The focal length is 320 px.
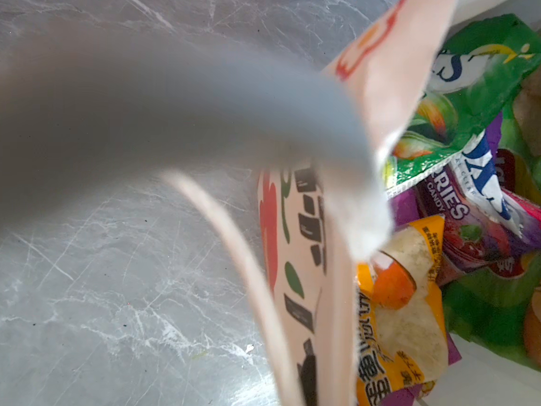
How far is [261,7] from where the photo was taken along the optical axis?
32.6 centimetres

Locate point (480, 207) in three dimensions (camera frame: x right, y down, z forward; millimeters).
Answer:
(119, 2, 162)

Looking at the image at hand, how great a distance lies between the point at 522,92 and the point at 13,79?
394mm

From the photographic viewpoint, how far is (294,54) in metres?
0.324

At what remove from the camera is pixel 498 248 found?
16.9cm

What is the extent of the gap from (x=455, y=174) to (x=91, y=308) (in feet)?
0.991

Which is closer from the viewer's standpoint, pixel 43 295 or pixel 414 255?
pixel 414 255

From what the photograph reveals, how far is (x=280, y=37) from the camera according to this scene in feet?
1.064

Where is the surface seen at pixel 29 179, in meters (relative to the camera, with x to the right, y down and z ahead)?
(-0.198, -0.019, 0.304)

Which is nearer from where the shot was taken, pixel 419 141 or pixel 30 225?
pixel 419 141

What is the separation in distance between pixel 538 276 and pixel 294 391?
0.165m

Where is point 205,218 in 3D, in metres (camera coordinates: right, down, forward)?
(-0.057, 0.013, 0.308)

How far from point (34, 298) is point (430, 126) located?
0.326 meters

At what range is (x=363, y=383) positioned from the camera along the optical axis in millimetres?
136

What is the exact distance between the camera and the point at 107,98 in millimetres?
303

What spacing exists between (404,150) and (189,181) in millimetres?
218

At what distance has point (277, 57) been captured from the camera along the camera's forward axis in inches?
12.71

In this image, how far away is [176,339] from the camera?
300 millimetres

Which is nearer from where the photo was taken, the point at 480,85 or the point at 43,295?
the point at 480,85

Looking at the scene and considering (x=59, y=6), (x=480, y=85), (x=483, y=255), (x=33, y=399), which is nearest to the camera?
(x=480, y=85)

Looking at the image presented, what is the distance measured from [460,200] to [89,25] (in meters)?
0.344

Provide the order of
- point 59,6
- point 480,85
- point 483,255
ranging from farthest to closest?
point 59,6, point 483,255, point 480,85

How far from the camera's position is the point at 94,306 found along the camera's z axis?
0.981ft
